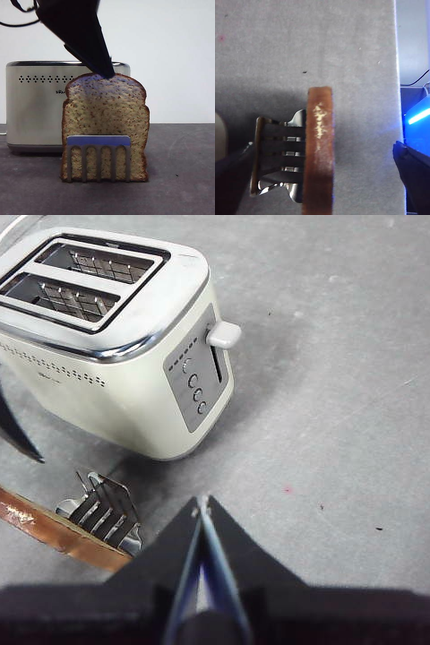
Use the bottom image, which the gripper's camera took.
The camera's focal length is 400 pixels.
**Question:** teleop check: sideways distance from claw to the rack near 101,505?
**Answer:** 10.9 cm left

**Question:** Depth estimate for the rack near 101,505, please.
**Answer:** 43.5 cm

**Question:** Distance of the toaster near 105,332 from the gripper fingertips?
**Answer:** 24.2 cm

**Question:** What's nearer the fingertips, the bread near 42,524 or the lever near 225,334?
**Answer:** the bread

